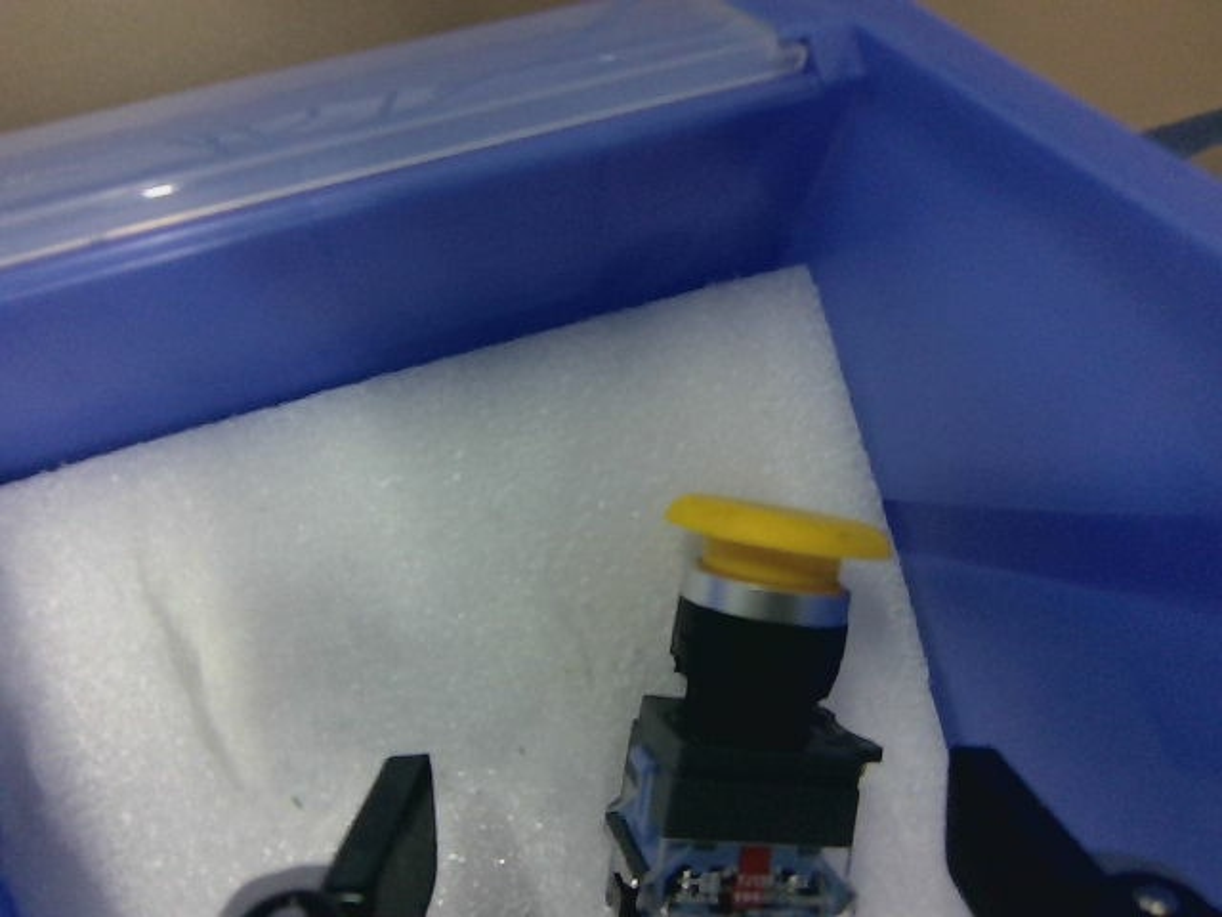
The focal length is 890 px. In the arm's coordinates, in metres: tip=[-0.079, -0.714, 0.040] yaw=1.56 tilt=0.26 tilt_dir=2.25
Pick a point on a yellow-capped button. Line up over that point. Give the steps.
Yellow-capped button: pixel (783, 549)
Going straight down, the gripper lands at: (684, 779)
Offset right in the picture ≈ 0.009 m
Offset up in the picture ≈ 0.042 m
Picture right, in the arm's axes = (cos(yaw), sin(yaw)) = (cos(1.56), sin(1.56)) = (0.011, 1.000)
Picture up, in the arm's axes = (-sin(yaw), cos(yaw)) = (-1.000, 0.011)
Move = offset right * picture right + offset up * picture up = 0.009 * (0.011, 1.000) + 0.042 * (-1.000, 0.011) = (-0.042, 0.009) m
Goal = tip + move = (-0.079, -0.714) + (-0.042, 0.009) = (-0.121, -0.705) m
Distance to move = sqrt((-0.042)^2 + 0.009^2) = 0.043 m
Already lined up (within 0.02 m)? 0.043 >= 0.02, so no
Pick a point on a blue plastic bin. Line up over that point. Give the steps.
Blue plastic bin: pixel (239, 247)
Going straight down, the gripper lands at: (684, 779)
Offset right in the picture ≈ -0.070 m
Offset up in the picture ≈ 0.087 m
Picture right, in the arm's axes = (cos(yaw), sin(yaw)) = (cos(1.56), sin(1.56)) = (0.011, 1.000)
Picture up, in the arm's axes = (-sin(yaw), cos(yaw)) = (-1.000, 0.011)
Move = offset right * picture right + offset up * picture up = -0.070 * (0.011, 1.000) + 0.087 * (-1.000, 0.011) = (-0.088, -0.069) m
Goal = tip + move = (-0.079, -0.714) + (-0.088, -0.069) = (-0.167, -0.783) m
Distance to move = sqrt((-0.088)^2 + (-0.069)^2) = 0.112 m
Already lined up (within 0.02 m)? 0.112 >= 0.02, so no
